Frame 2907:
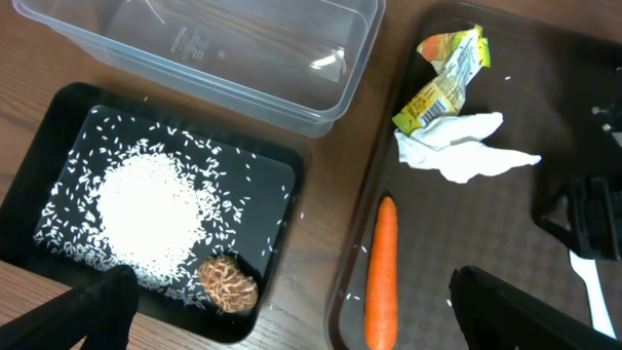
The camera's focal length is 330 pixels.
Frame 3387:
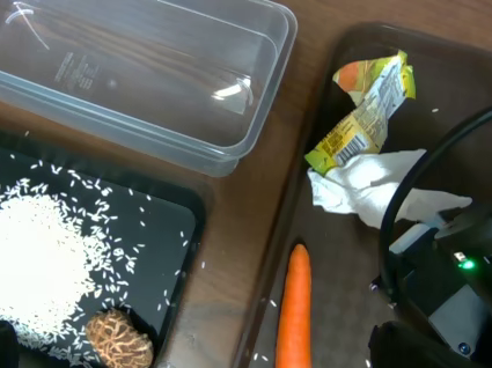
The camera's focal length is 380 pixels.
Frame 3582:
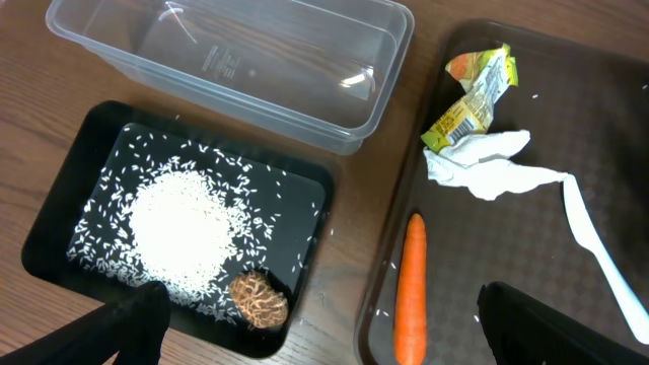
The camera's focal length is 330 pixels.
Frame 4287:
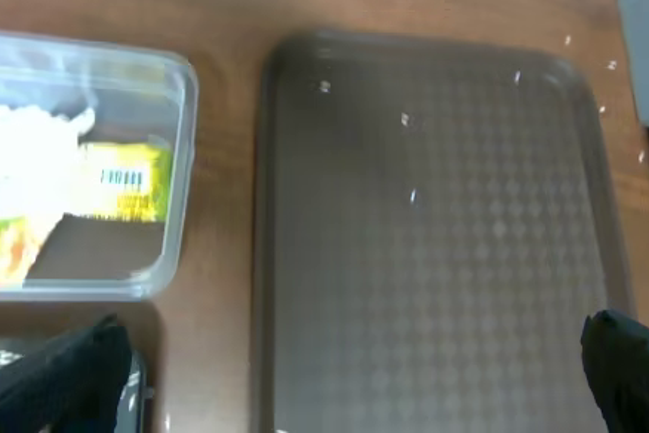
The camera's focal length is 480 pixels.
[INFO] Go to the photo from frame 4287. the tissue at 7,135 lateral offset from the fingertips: Left by 0.231m
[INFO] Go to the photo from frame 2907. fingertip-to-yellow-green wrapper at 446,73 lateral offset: Right by 0.146m
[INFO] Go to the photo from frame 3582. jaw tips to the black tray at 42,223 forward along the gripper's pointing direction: 0.206m
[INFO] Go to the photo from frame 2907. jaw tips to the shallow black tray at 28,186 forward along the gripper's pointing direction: 0.222m
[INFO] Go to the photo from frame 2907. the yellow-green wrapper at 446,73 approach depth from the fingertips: 0.261m
